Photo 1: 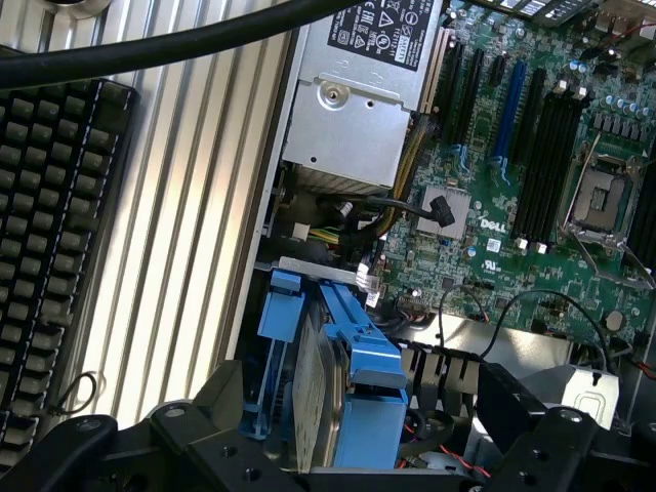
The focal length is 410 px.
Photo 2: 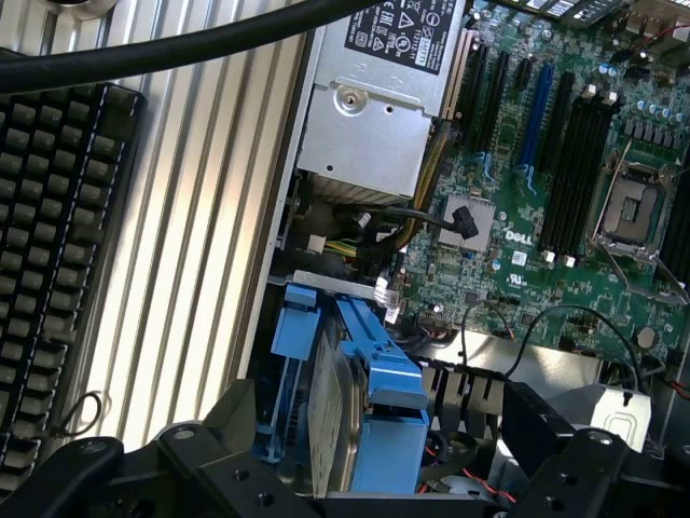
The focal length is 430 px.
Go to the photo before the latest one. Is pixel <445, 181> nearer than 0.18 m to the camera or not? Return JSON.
{"result": false}
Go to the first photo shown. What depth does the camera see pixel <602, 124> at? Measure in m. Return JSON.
{"result_m": 0.390}
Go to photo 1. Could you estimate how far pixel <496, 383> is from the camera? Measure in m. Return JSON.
{"result_m": 0.129}
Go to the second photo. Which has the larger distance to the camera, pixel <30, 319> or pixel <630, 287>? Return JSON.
{"result": "pixel <630, 287>"}
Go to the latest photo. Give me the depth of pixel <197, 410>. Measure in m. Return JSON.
{"result_m": 0.384}
